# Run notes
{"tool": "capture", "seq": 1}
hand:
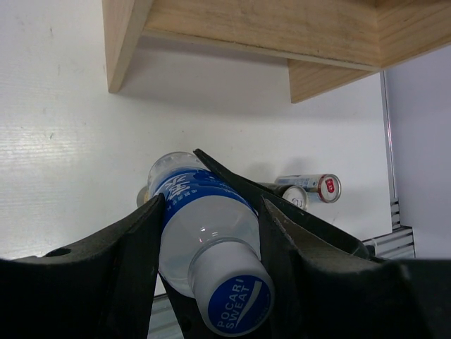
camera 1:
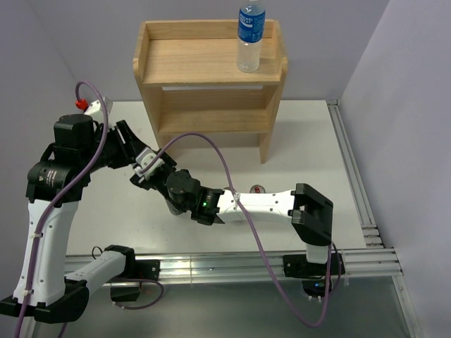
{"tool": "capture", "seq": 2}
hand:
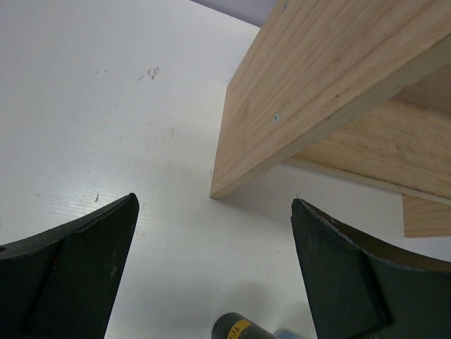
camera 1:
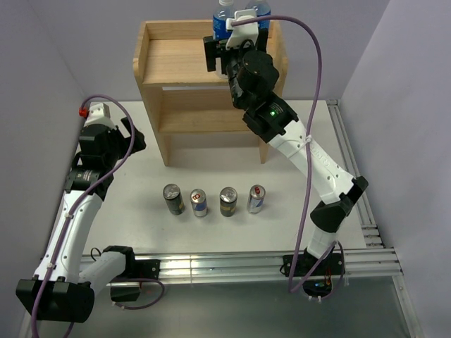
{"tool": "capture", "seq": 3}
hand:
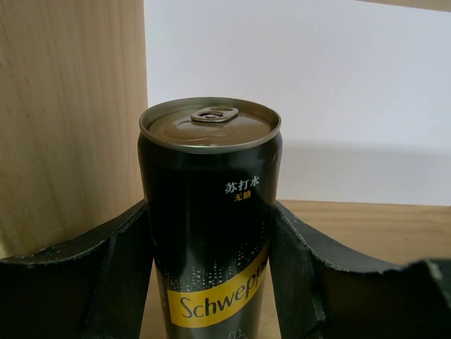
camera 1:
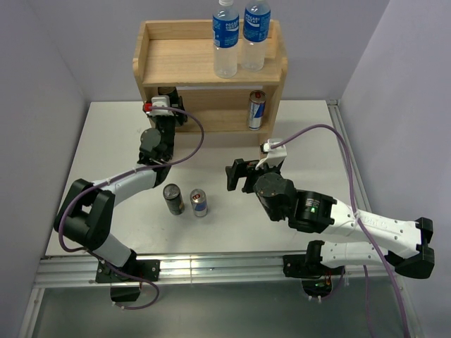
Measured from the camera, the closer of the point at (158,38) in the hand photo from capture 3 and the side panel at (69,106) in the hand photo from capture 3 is the side panel at (69,106) in the hand photo from capture 3.
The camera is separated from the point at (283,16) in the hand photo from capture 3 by 22 cm.
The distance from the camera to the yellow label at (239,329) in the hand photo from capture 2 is 31 cm.
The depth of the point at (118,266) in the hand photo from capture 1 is 8 cm.
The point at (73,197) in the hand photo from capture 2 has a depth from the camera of 36 cm.
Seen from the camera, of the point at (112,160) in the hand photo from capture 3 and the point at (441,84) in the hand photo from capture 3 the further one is the point at (441,84) in the hand photo from capture 3.
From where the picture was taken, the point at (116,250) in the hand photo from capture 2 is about 12 cm away.
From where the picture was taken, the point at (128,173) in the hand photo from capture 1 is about 46 cm away.
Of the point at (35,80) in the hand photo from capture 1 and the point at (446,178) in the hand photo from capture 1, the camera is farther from the point at (446,178) in the hand photo from capture 1.
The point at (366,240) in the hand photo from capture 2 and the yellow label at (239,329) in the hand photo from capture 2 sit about 28 cm from each other.
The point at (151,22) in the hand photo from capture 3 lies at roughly 22 cm from the camera.
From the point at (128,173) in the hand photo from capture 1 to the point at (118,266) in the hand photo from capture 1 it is 40 cm.
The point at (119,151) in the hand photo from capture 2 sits 40 cm from the camera.
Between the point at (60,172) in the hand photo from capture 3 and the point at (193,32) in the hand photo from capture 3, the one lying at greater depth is the point at (193,32) in the hand photo from capture 3.
